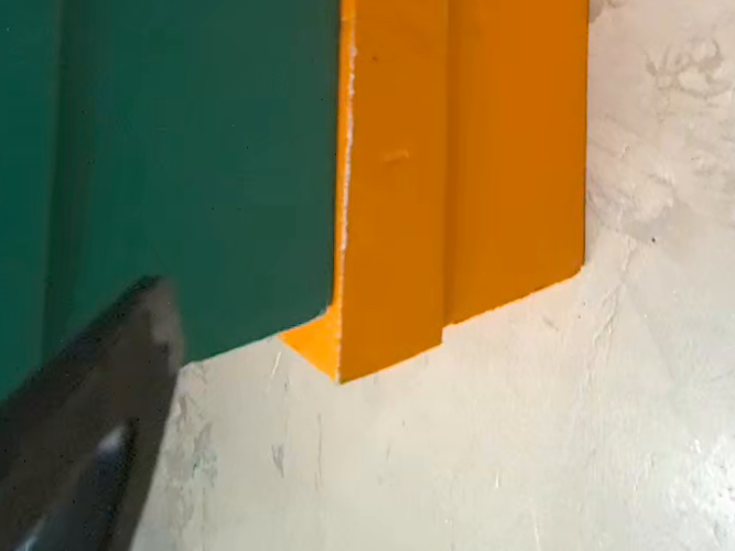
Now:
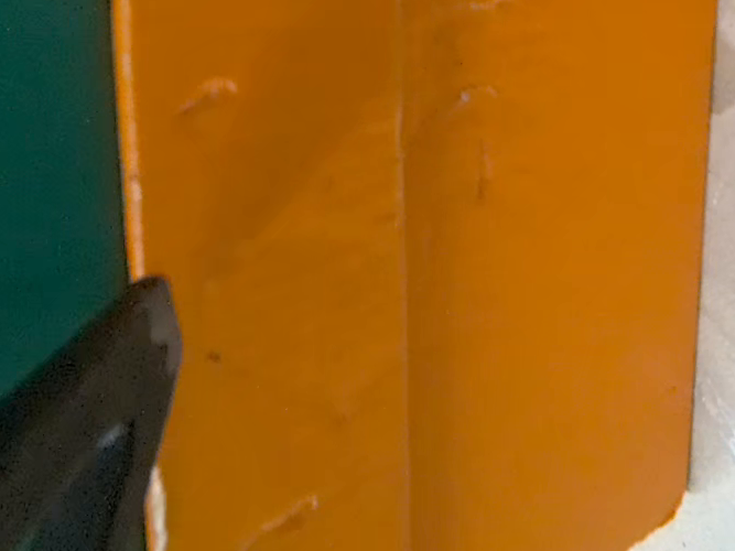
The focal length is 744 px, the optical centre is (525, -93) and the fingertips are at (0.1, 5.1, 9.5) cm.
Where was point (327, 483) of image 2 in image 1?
[412, 149]
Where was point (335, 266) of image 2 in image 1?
[420, 35]
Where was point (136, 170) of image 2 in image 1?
out of view
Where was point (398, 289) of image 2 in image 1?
[447, 58]
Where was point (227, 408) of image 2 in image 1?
[377, 86]
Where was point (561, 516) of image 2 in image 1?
[515, 237]
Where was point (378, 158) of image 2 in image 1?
out of view
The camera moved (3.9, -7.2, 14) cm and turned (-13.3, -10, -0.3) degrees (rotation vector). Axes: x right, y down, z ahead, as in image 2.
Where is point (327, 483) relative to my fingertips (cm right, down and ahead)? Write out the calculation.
Match in image 1: (412, 149)
Lens distortion: small
With the camera's turn undone = (412, 149) rotated by (13.3, 10, 0.3) degrees = (545, -34)
Shift in y = -34 − 483 = -517 px
Pixels from centre = -34 − (-93) = 59 px
Depth = (focal length × move down − pixels from centre × move ahead) / shift = (744 × (-7.2) − 59 × 14) / (-517) = (-5356.8 − 826) / (-517) = -6182.8 / (-517) = 12.0 cm
Right of the camera ≈ -3.2 cm
Down from the camera ≈ 8.7 cm
Offset = (right, down, depth) − fingertips = (-3.2, 8.7, 12.0) − (0.1, 5.1, 9.5) = (-3.3, 3.6, 2.5) cm
Between the fingers? no
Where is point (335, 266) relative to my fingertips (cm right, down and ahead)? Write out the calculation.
Match in image 1: (420, 35)
Lens distortion: small
With the camera's turn undone = (420, 35) rotated by (13.3, 10, 0.3) degrees = (551, -140)
Shift in y = -140 − 266 = -406 px
Pixels from centre = -140 − (-93) = -47 px
Depth = (focal length × move down − pixels from centre × move ahead) / shift = (744 × (-7.2) − (-47) × 14) / (-406) = (-5356.8 − (-658)) / (-406) = -4698.8 / (-406) = 11.6 cm
Right of the camera ≈ -3.0 cm
Down from the camera ≈ 5.2 cm
Offset = (right, down, depth) − fingertips = (-3.0, 5.2, 11.6) − (0.1, 5.1, 9.5) = (-3.1, 0.1, 2.1) cm
Between the fingers? no
